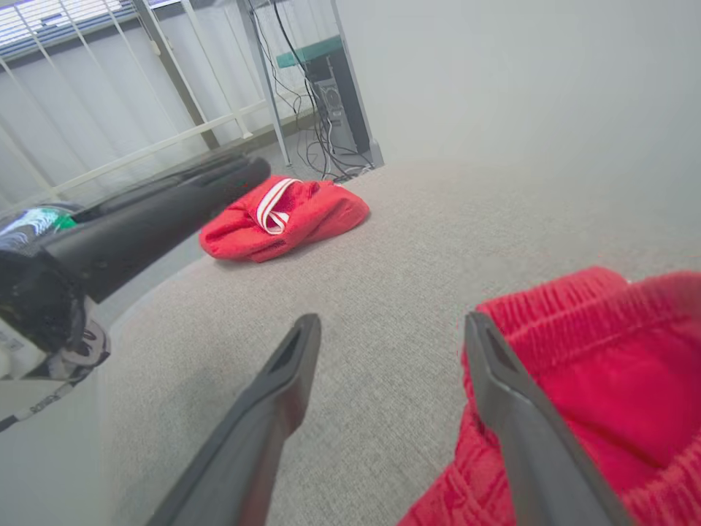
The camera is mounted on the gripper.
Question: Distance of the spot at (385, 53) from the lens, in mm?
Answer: 895

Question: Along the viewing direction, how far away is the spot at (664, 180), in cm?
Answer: 50.1

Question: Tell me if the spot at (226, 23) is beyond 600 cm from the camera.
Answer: nope

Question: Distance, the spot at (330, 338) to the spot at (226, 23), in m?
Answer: 2.893

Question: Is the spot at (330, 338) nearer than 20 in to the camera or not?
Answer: yep

